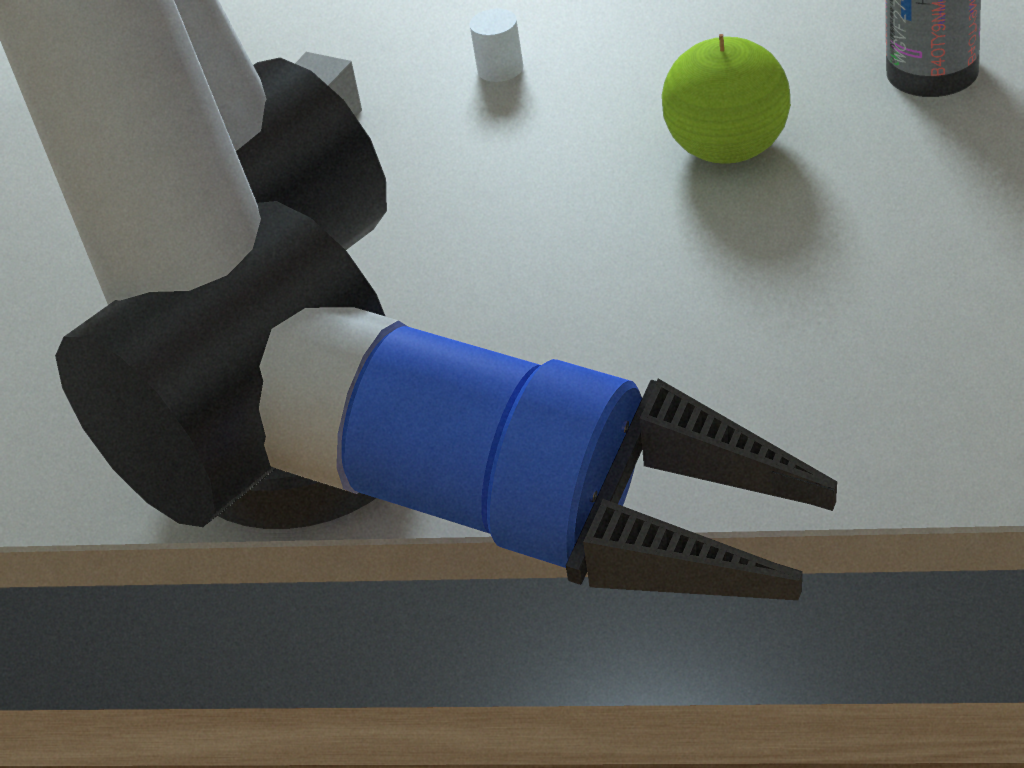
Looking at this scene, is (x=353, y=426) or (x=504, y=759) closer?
(x=504, y=759)

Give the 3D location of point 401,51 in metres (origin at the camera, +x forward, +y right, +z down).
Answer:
(1.332, -0.071, -0.213)

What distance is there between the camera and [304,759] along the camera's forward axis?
579mm

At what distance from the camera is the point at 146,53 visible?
84.0cm

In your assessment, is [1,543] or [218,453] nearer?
[218,453]

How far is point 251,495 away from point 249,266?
0.643 ft

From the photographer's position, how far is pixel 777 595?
2.589 ft

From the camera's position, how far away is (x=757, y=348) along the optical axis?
42.49 inches

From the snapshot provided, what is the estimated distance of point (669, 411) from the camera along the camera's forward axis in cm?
81.9

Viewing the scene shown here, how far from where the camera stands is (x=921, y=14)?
118.5 cm

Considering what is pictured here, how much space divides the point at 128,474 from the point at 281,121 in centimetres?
17.6

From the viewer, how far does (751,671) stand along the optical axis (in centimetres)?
180.1

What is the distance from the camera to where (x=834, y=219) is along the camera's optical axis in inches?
45.24

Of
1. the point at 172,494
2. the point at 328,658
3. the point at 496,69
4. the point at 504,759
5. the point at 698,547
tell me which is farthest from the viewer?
the point at 328,658

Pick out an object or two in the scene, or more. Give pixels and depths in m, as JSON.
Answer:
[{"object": "cylinder", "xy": [496, 45], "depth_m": 1.274}]

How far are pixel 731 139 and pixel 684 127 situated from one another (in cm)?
2.8

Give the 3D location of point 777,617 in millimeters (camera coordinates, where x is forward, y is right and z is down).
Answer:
(1842, 235, 207)

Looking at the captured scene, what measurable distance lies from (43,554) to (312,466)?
0.264m
